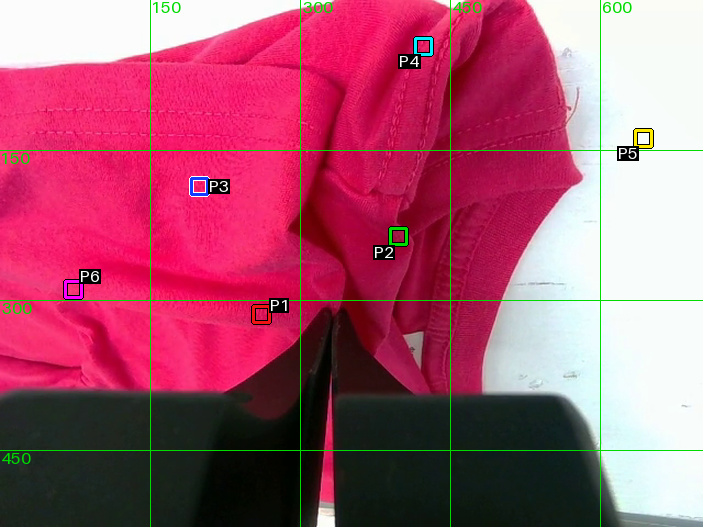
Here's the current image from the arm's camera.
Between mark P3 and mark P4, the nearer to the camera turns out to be mark P4.
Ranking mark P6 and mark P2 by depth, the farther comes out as mark P6.
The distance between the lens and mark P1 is 15 cm.
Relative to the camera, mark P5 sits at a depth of 13 cm.
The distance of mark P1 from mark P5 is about 13 cm.
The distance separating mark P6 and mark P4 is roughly 15 cm.
